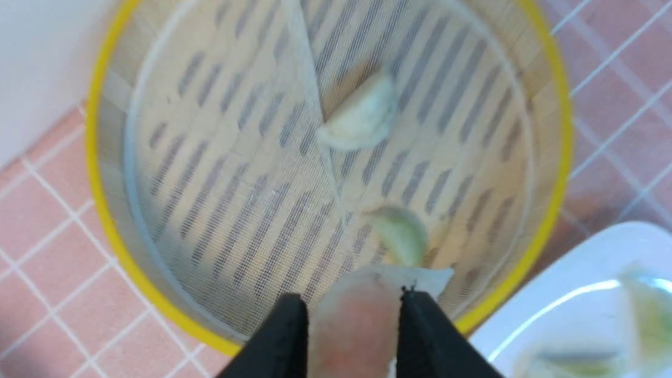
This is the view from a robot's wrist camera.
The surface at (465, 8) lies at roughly 13.4 inches from the camera.
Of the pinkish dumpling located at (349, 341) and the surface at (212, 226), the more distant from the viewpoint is the surface at (212, 226).
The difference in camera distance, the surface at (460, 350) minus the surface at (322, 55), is -10.0 inches.
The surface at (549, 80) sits 12.1 inches from the camera.
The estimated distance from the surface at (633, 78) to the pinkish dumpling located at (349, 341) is 13.4 inches.
